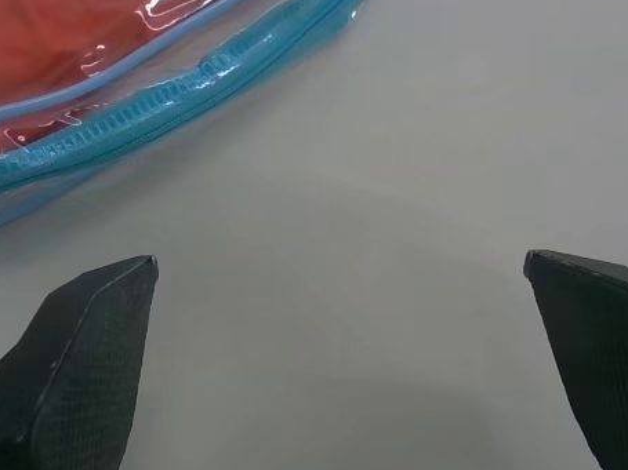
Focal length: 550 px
If you measured from the camera, would pixel 66,206 or pixel 348,50 be closer? Reply in plain English.
=> Pixel 66,206 sits closer.
the camera and pixel 271,101 less than 8.5 centimetres apart?
=> No
Checking: how far is pixel 314,65 from my camera right now? Reply in plain English.
=> Roughly 15.8 centimetres.
For pixel 581,314 and pixel 18,230, which is farther from the camera? Reply in plain English.
=> Pixel 18,230, it's more distant.
What's the range from the camera to pixel 239,97? Reply in plain English.
=> That's 15.0 centimetres.
